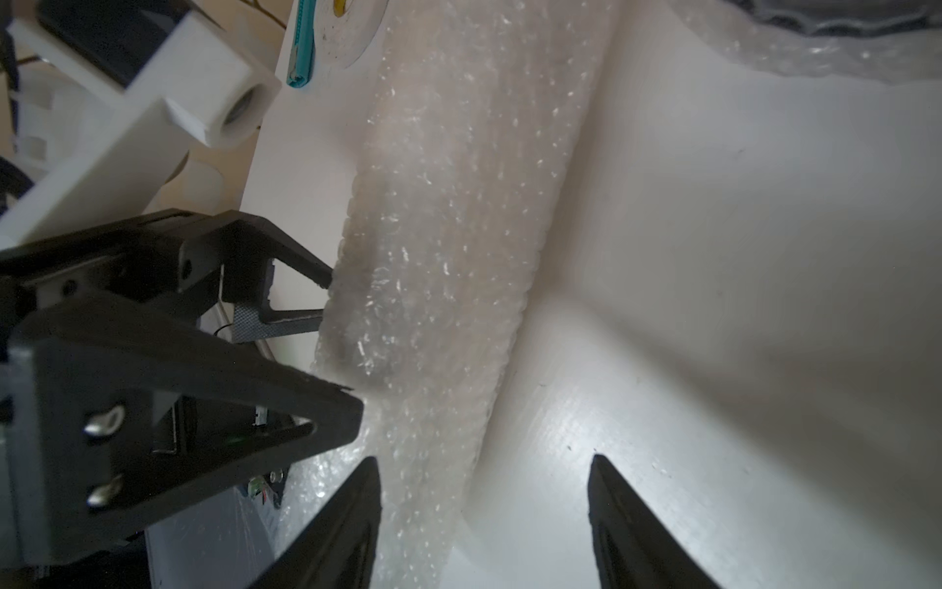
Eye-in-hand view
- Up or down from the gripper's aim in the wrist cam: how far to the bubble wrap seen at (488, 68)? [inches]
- 4.0 inches up.
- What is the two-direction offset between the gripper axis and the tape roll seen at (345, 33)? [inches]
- 5.0 inches left, 6.0 inches up.
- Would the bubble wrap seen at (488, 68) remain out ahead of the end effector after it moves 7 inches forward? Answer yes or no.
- No.
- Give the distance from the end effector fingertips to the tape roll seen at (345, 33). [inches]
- 14.7 inches.
